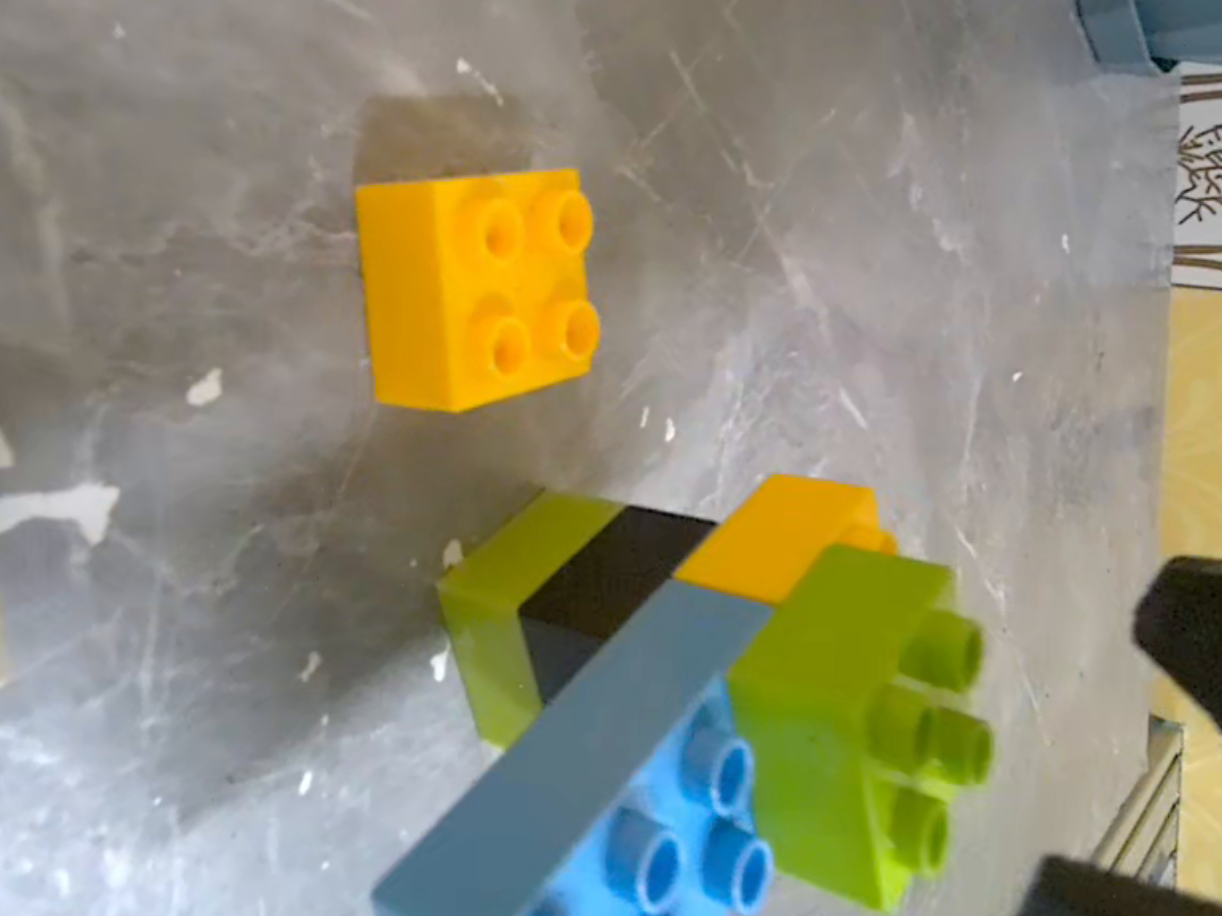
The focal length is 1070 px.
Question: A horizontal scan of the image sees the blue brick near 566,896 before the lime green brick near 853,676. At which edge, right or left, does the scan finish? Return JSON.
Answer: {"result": "right"}

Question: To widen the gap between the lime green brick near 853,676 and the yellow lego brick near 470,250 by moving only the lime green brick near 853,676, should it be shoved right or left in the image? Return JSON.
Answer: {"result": "right"}

